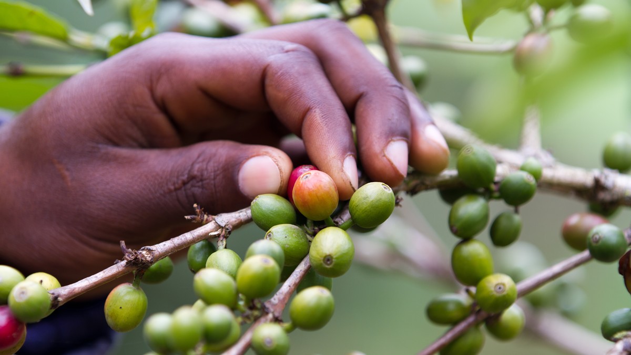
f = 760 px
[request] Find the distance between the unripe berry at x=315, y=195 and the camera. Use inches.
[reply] roughly 9.0 inches
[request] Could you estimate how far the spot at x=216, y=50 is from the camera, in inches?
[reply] roughly 11.4 inches
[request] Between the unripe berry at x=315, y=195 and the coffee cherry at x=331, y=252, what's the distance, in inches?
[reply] roughly 0.8 inches
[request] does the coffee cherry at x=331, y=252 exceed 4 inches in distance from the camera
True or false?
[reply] true
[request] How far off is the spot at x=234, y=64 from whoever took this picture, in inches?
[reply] roughly 11.2 inches
